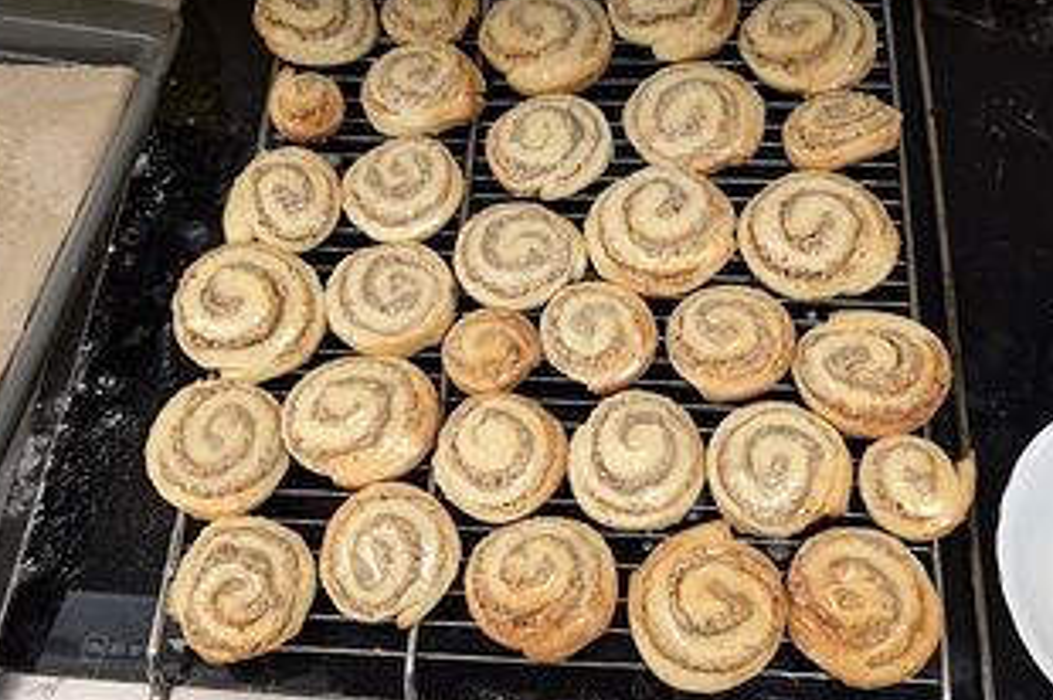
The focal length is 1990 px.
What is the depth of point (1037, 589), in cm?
92.6
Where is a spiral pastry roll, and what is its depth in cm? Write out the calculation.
Pixel: (708, 609)
Opposite edges: (701, 525), (711, 691)
Span in pixels = √((711 - 701)² + (691 - 525)²) = 166 px
True span ≈ 7.8 cm
Depth = focal length · true span / span in pixels = 1990 · 7.8 / 166 = 93.5 cm
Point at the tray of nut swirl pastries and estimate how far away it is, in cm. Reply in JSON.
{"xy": [579, 385], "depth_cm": 102.3}
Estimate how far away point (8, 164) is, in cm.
108.5
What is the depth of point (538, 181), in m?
1.061
